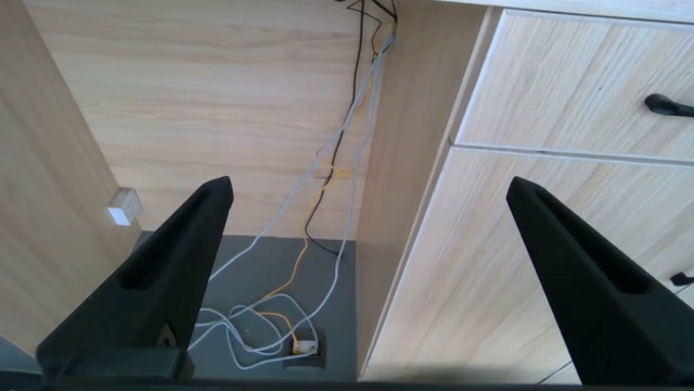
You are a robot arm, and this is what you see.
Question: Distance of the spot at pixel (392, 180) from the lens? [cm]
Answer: ~63.5 cm.

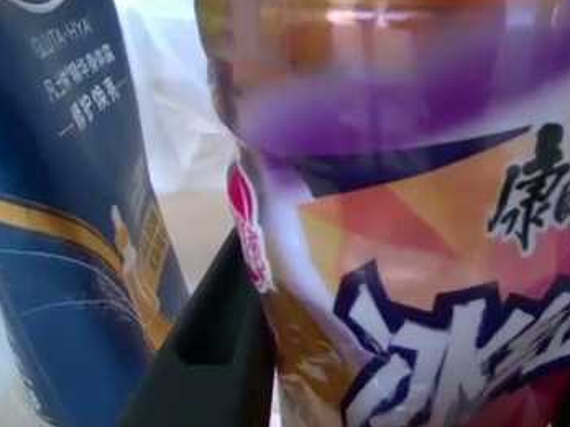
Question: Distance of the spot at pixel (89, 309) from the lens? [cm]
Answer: ~13.8 cm.

